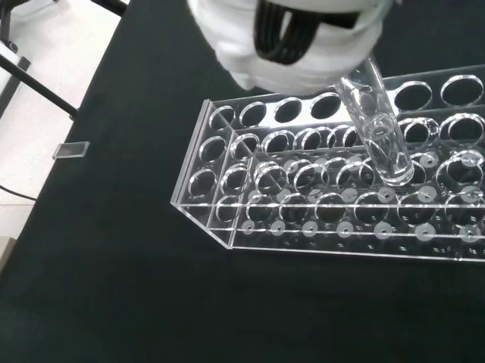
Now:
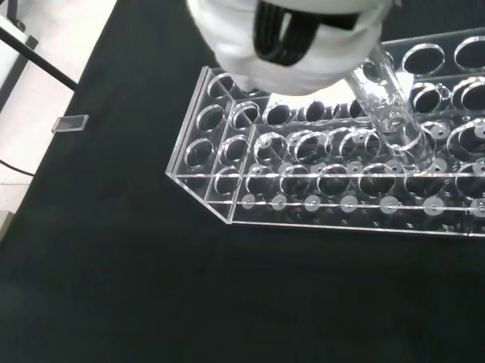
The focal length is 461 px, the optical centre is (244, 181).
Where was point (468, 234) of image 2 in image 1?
[458, 258]
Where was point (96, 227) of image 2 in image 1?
[98, 252]
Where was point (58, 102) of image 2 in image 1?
[51, 123]
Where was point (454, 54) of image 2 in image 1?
[440, 91]
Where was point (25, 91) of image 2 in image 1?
[17, 111]
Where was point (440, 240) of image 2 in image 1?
[432, 264]
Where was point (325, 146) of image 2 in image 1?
[322, 174]
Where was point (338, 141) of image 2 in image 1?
[335, 173]
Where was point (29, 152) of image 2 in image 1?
[22, 173]
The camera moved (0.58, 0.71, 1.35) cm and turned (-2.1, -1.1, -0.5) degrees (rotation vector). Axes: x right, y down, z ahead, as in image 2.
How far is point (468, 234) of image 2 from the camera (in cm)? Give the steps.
In image 1: (458, 258)
Lens distortion: small
With the camera's turn undone = (458, 258) rotated by (2.1, 1.1, 0.5) degrees = (467, 243)
Shift in y = 243 - 234 = 9 px, too small to triangulate
Depth ≈ 24.6 cm
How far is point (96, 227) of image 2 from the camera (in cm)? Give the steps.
In image 1: (98, 252)
Lens distortion: small
With the camera's turn undone = (98, 252) rotated by (2.1, 1.1, 0.5) degrees = (108, 233)
Shift in x = 108 - 96 = 12 px
Pixels from centre = 108 - 244 = -136 px
Depth = (focal length · move right - pixels from centre · move ahead) / shift = (461 · 0.58 - (-136) · 1.35) / 12 = (267.38 - (-183.6)) / 12 = 450.98 / 12 = 37.6 cm
